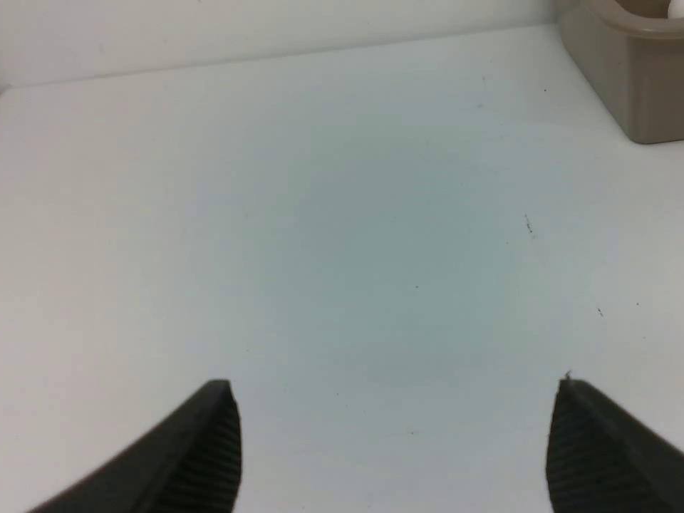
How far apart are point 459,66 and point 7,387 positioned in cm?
38.5

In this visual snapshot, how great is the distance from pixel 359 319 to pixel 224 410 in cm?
22.1

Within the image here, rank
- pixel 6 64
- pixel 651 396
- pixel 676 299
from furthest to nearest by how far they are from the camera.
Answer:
pixel 6 64 → pixel 676 299 → pixel 651 396

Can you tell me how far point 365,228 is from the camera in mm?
379

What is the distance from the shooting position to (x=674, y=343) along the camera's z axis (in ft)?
0.942

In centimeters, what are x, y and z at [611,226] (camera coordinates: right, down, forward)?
(15.0, -1.6, 35.0)

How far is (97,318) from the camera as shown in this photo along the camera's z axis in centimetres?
35.4

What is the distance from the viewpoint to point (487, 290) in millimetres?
329

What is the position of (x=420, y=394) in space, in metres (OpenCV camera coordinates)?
(0.035, 0.062, 0.287)

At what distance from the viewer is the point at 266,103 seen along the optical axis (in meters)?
0.509

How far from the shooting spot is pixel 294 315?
0.334 meters

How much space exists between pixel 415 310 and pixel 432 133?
16.8cm

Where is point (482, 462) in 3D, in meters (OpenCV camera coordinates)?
(0.057, 0.084, 0.258)

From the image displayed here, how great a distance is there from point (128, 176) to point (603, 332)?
32.6 cm

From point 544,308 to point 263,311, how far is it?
0.144m

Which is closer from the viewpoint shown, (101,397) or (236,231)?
(101,397)

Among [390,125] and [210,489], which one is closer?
[210,489]

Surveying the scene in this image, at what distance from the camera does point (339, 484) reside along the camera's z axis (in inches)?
10.26

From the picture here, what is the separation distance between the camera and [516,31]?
1.795ft

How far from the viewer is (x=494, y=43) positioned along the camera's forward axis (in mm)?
534

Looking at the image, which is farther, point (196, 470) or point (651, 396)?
point (651, 396)

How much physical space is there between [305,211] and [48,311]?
6.04 inches

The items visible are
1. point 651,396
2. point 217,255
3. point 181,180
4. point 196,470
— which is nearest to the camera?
point 196,470
